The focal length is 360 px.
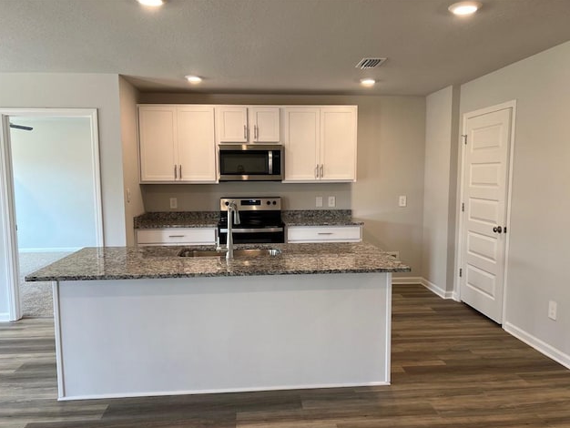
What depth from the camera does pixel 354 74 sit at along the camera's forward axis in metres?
3.51

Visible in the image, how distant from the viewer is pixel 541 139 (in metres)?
2.91

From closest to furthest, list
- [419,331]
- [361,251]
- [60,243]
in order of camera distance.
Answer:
[361,251] → [419,331] → [60,243]

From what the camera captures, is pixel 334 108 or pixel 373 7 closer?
pixel 373 7

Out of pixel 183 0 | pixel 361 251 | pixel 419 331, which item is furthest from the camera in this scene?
pixel 419 331

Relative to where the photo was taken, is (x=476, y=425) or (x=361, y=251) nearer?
(x=476, y=425)

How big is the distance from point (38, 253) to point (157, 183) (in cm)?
404

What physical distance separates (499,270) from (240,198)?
9.47 feet

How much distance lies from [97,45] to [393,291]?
3939 millimetres

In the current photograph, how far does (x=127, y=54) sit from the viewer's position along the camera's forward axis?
288 cm

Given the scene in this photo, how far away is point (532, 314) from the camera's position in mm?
3032

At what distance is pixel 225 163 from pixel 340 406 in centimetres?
280

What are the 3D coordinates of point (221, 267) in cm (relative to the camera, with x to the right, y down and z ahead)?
(-38, 32, 217)

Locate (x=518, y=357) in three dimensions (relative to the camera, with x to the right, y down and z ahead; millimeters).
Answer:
(1827, 1121, 2841)

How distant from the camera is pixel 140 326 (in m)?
2.27

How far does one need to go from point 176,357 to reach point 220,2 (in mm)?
2131

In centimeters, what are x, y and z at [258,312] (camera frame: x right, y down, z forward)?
(-17, 63, 232)

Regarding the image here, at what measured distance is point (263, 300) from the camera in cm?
231

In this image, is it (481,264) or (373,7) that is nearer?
(373,7)

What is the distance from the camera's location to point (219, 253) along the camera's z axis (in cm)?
281

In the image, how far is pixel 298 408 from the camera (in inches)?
86.9

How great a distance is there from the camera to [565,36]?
8.38 ft

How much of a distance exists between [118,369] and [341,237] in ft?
8.81
